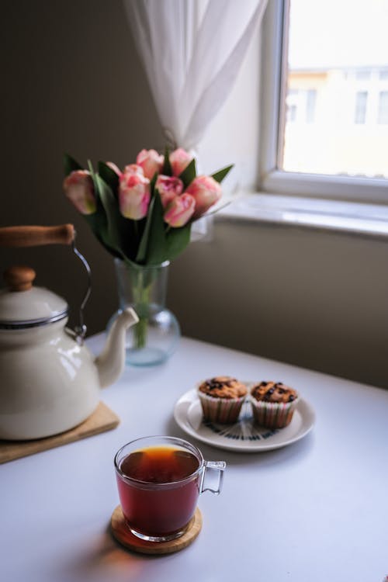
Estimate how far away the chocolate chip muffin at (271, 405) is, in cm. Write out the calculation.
Endpoints: (273, 381), (273, 430)
True size ≈ 7.4 cm
Apparent size = 430 − 381 = 49 px
Focal length ≈ 620 px
Distance from the camera = focal length × true size ÷ apparent size = 620 × 7.4 ÷ 49 = 93.6 cm
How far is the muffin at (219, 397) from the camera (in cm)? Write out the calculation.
Endpoints: (197, 392), (248, 392)
True size ≈ 7.8 cm
Apparent size = 248 − 197 = 51 px
Distance from the camera = focal length × true size ÷ apparent size = 620 × 7.8 ÷ 51 = 94.8 cm
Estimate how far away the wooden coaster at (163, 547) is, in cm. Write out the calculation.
Endpoints: (109, 528), (201, 531)
True size ≈ 10.5 cm
Apparent size = √((201 − 109)² + (531 − 528)²) = 92 px
Distance from the camera = focal length × true size ÷ apparent size = 620 × 10.5 ÷ 92 = 70.8 cm
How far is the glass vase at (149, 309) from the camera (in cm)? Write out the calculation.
Endpoints: (143, 267), (155, 366)
True size ≈ 19.0 cm
Apparent size = √((155 − 143)² + (366 − 267)²) = 100 px
Distance from the camera = focal length × true size ÷ apparent size = 620 × 19.0 ÷ 100 = 117.8 cm
